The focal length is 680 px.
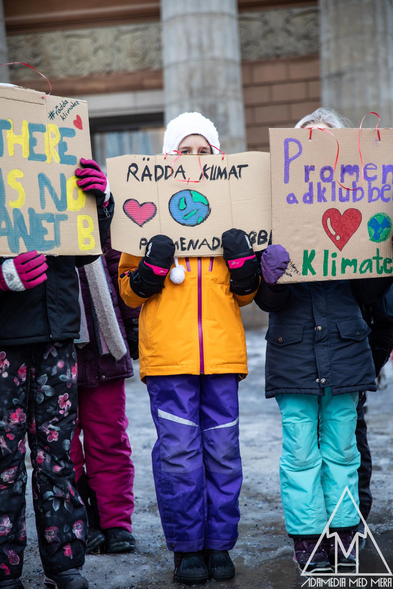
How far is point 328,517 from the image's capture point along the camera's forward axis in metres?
2.79

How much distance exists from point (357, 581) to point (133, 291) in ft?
4.62

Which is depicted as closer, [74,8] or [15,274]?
[15,274]

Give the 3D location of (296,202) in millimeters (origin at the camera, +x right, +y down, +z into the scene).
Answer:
(404, -371, 2760)

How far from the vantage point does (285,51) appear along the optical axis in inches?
439

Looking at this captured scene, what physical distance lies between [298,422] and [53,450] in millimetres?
973

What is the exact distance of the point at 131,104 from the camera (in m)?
11.5

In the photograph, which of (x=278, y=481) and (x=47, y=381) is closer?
(x=47, y=381)

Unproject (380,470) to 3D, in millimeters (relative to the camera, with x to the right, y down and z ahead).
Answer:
(1089, 1044, 4043)

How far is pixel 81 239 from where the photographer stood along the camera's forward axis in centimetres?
260

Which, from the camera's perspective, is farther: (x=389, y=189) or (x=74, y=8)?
(x=74, y=8)

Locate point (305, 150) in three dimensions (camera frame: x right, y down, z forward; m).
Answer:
(0.44, -0.58, 2.77)

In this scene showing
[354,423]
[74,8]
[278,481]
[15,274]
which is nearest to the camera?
[15,274]

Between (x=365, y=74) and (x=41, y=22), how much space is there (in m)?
5.49

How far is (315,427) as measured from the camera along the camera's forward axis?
2791 mm

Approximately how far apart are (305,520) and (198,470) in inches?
18.4

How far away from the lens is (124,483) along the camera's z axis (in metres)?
3.18

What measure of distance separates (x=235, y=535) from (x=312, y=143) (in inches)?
63.6

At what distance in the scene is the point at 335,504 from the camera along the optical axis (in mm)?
2760

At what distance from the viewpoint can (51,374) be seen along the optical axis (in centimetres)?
254

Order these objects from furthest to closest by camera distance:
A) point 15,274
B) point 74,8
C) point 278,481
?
point 74,8, point 278,481, point 15,274

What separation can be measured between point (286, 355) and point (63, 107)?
1319mm

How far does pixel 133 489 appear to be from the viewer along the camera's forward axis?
3.93m
